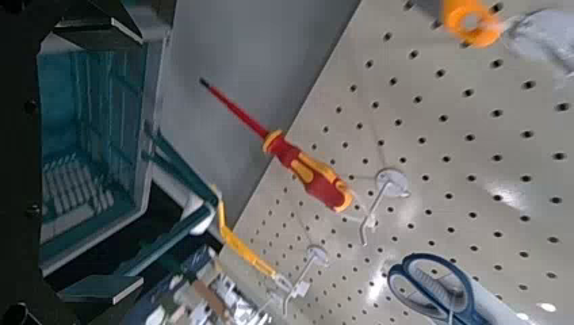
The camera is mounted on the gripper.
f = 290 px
**What's the depth to the spot at (432,45)?**
around 25.2 centimetres

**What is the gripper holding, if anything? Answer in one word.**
nothing

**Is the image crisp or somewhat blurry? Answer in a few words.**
somewhat blurry

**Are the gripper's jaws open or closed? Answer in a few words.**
they are open

